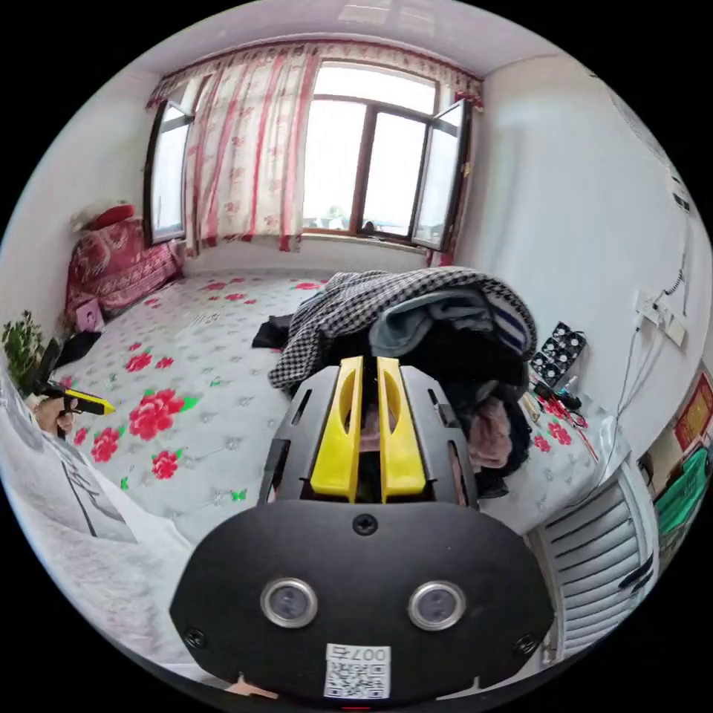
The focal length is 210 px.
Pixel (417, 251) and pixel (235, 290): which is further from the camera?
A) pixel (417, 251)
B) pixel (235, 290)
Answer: A) pixel (417, 251)
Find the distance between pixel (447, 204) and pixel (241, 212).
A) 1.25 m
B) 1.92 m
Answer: B) 1.92 m
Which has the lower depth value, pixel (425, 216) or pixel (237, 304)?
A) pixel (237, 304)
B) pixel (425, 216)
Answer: A) pixel (237, 304)
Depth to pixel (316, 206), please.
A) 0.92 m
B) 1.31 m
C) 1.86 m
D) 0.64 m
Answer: C) 1.86 m
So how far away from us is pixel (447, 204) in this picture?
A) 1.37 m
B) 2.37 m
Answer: A) 1.37 m
